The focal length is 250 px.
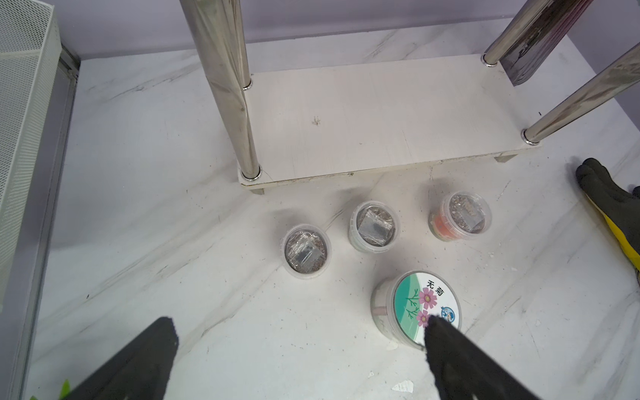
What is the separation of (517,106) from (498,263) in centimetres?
26.1

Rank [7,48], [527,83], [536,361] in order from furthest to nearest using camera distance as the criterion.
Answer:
[527,83] → [536,361] → [7,48]

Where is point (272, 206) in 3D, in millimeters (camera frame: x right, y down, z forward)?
(-81, 9, 423)

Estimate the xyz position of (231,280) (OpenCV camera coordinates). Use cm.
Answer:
(-13.3, 11.2, 37.8)

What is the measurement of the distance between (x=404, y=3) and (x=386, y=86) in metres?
0.28

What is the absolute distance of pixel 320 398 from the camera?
1.133 feet

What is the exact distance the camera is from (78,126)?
0.43m

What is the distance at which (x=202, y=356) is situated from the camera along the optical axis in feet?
1.13

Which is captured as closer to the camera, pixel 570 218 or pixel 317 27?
pixel 570 218

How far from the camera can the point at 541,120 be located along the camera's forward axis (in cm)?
41.8

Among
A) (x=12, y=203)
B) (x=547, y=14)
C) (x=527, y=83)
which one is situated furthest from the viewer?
(x=527, y=83)

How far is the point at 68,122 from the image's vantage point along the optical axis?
0.43 m

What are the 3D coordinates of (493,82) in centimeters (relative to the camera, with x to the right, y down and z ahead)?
(31.6, -20.2, 48.0)

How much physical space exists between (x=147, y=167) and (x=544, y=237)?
68.4 cm

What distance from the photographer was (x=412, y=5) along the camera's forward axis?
595mm

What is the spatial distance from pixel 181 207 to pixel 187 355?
200 millimetres

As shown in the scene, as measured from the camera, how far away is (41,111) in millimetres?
271

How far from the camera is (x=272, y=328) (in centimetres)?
36.5

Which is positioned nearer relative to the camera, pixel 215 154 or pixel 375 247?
pixel 375 247

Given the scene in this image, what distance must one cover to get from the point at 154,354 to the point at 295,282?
31.7cm

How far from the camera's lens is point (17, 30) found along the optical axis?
0.28 metres

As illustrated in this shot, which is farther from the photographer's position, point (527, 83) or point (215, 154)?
point (527, 83)

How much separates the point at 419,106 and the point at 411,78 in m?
0.06
